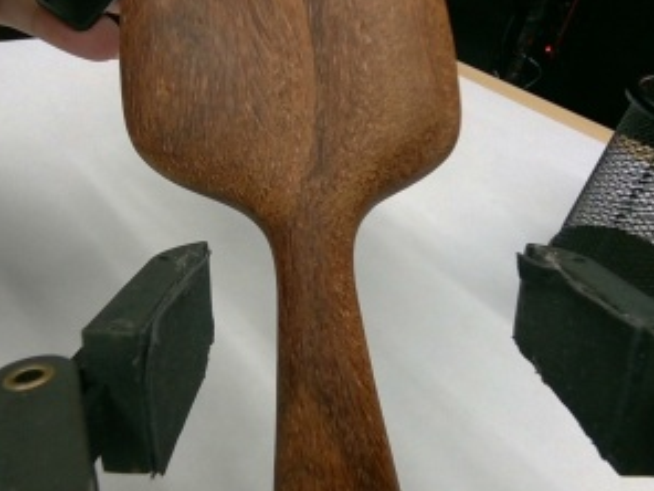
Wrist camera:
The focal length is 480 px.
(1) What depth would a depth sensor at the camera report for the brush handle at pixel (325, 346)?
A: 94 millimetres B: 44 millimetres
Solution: A
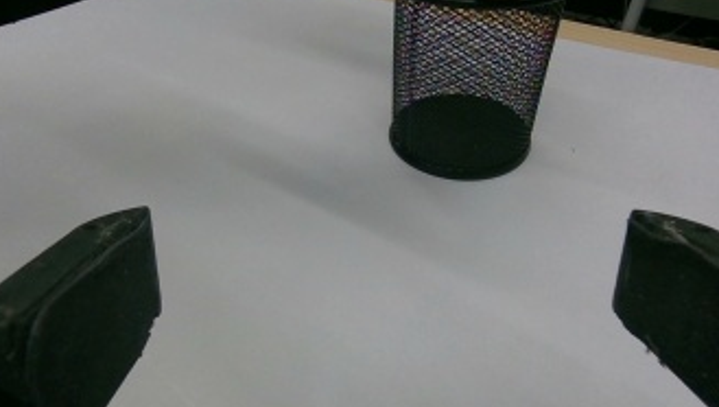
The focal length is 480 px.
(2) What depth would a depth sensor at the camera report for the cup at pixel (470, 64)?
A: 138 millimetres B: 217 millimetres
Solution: B
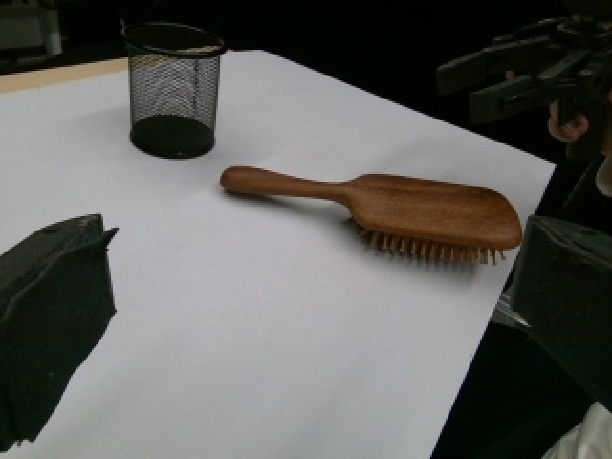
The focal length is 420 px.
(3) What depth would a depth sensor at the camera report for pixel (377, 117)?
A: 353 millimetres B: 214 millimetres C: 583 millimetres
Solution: C
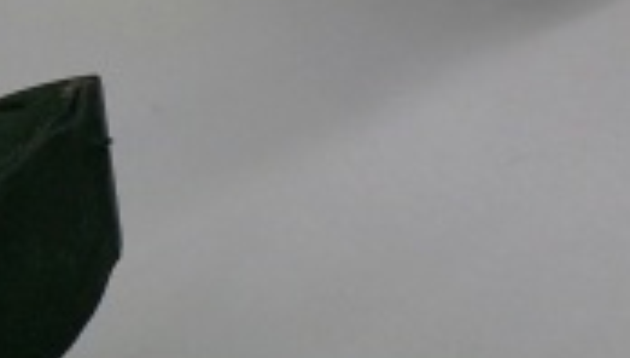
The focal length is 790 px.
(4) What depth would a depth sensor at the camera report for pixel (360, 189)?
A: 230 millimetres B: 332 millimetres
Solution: A
